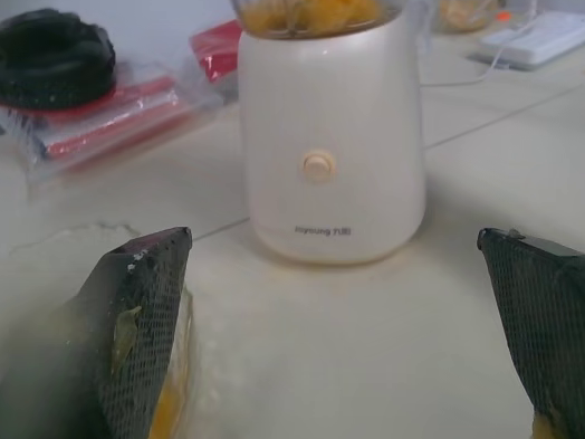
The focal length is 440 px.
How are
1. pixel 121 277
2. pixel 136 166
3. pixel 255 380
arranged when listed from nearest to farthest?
pixel 121 277 → pixel 255 380 → pixel 136 166

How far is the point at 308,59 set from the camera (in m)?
0.241

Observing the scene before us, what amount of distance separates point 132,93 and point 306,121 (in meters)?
0.345

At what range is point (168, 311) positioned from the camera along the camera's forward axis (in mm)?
86

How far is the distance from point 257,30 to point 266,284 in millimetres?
162

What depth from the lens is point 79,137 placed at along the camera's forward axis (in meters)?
0.465

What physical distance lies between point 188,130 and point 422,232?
0.320 m

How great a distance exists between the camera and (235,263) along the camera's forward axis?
1.058 ft

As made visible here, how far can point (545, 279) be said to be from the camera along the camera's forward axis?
0.075 metres

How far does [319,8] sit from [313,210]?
0.121m

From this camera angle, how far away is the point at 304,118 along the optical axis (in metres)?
0.258

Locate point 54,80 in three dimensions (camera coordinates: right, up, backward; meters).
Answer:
(-0.248, 0.145, -0.450)

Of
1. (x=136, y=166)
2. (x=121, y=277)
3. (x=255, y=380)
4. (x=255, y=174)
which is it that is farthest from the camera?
(x=136, y=166)

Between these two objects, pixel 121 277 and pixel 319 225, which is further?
pixel 319 225

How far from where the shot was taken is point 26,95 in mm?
458

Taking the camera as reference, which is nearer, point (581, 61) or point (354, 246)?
point (354, 246)

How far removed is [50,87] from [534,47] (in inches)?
22.61

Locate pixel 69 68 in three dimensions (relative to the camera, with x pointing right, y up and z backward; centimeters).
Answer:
(-23.3, 15.8, -45.2)

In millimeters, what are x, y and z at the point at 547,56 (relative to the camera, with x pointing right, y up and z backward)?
(321, 206, -542)

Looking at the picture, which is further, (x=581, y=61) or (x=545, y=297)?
(x=581, y=61)

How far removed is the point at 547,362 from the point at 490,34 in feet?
2.318

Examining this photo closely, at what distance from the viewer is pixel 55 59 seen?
0.455m

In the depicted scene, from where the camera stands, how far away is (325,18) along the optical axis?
0.247 metres
